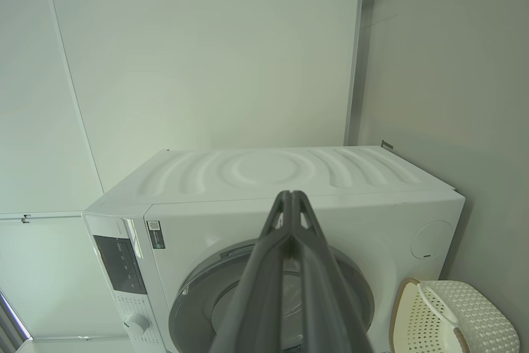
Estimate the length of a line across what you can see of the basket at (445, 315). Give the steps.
Real span ≈ 24.5 cm
Endpoints: (392, 315), (503, 315)
Span in pixels = 503 − 392 = 111 px
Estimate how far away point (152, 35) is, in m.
0.874
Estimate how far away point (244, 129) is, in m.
1.063
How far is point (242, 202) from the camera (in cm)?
51.1
